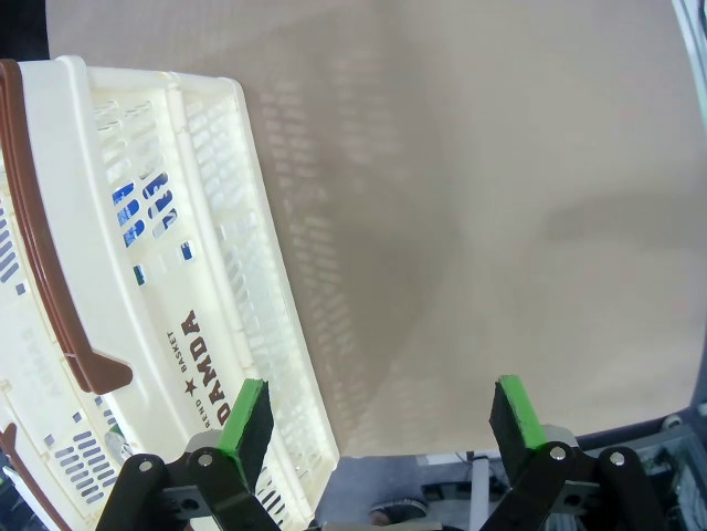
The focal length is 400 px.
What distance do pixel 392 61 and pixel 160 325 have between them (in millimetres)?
226

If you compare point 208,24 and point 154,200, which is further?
point 208,24

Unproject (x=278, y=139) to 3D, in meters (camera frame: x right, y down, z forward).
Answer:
(-0.056, -0.102, 0.294)

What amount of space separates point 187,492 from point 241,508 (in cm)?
1.7

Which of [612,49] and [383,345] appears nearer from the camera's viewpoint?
[612,49]

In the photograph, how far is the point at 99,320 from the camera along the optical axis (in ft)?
0.486

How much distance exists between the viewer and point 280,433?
285mm

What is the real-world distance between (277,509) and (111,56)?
1.431ft

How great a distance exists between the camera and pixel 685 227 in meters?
0.232

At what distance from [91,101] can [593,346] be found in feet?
1.222

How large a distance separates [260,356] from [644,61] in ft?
1.166

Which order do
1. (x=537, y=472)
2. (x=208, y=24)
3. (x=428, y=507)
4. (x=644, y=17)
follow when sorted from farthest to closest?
(x=428, y=507), (x=208, y=24), (x=644, y=17), (x=537, y=472)

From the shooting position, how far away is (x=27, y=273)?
0.985ft

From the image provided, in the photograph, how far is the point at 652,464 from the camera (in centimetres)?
103.4

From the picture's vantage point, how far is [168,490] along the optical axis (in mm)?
81

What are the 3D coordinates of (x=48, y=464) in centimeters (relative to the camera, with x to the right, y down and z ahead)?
(-30.0, 18.9, 28.0)

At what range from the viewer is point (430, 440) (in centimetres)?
35.1

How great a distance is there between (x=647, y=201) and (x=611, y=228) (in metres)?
0.037

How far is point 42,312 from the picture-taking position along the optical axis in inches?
12.30

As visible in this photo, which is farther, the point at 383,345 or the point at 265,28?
the point at 383,345

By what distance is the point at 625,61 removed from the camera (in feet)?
0.682

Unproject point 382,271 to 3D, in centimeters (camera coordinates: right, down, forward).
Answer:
(2.3, -0.1, 30.8)

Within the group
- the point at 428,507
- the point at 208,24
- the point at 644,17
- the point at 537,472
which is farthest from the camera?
the point at 428,507
